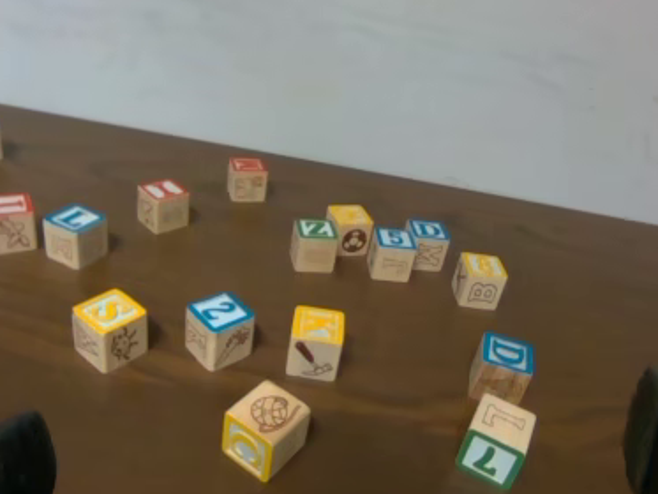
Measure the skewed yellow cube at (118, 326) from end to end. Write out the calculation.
Real size ≈ 4.5 cm
Edge pixels: (74, 346), (145, 315)
Apparent size = sqrt((145 - 74)^2 + (346 - 315)^2) = 77 px
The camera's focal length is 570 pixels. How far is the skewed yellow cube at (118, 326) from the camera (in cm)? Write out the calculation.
Distance from the camera = focal length * real size / apparent size = 570 * 4.5 / 77 = 33.3 cm
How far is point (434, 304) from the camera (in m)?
0.43
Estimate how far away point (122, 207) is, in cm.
47.5
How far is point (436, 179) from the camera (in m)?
0.62
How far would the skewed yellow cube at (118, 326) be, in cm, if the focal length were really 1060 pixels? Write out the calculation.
Distance from the camera = focal length * real size / apparent size = 1060 * 4.5 / 77 = 61.9 cm
